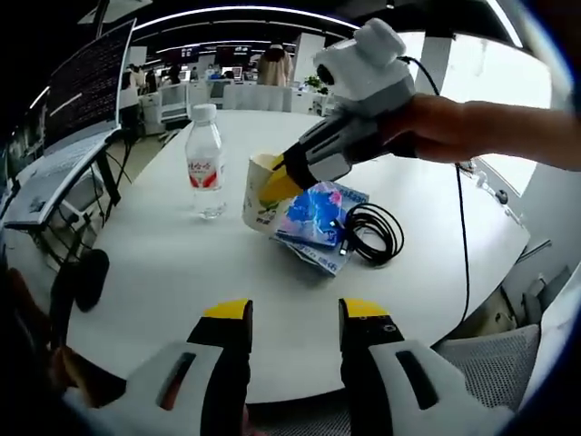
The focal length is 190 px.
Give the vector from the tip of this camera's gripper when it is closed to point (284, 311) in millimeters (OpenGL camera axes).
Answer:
(-11, -57, -78)

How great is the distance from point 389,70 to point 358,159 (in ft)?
0.26

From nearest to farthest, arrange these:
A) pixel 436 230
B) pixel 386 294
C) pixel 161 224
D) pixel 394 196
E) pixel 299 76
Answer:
1. pixel 386 294
2. pixel 161 224
3. pixel 436 230
4. pixel 394 196
5. pixel 299 76

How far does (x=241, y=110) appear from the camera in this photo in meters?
0.95

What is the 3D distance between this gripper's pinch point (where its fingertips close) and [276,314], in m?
0.10

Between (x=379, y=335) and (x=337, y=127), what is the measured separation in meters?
0.16

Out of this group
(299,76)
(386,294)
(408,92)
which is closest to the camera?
(408,92)

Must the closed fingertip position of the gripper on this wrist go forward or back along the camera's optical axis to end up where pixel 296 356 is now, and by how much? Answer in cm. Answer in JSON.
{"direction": "forward", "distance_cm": 3.8}

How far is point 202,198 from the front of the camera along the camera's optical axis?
0.26m

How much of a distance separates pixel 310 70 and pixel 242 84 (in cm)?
528.1

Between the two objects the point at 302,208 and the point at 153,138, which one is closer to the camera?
the point at 302,208

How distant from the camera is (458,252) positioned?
0.32 metres

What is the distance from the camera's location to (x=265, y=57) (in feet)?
6.72

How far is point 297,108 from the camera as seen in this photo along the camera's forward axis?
2.93 metres

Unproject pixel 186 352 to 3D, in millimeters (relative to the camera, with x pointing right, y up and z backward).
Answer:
(-41, -51, -50)

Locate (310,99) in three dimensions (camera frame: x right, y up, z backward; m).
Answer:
(0.258, 2.074, -2.932)

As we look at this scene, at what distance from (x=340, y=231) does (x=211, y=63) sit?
3658mm

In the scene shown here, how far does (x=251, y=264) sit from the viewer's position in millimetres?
243

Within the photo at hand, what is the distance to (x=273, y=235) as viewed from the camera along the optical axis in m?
0.25

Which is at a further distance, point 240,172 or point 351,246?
point 240,172

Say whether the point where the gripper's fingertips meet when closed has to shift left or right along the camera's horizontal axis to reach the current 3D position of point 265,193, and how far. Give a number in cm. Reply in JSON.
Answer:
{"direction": "left", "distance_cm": 2.8}

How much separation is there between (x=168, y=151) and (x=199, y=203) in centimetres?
35.7

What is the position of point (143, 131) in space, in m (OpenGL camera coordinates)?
(-2.604, 1.466, -2.257)

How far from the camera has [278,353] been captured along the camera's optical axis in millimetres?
162

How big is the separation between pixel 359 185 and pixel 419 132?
333 mm

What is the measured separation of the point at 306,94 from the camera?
2839mm

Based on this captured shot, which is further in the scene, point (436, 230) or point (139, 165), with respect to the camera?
point (139, 165)
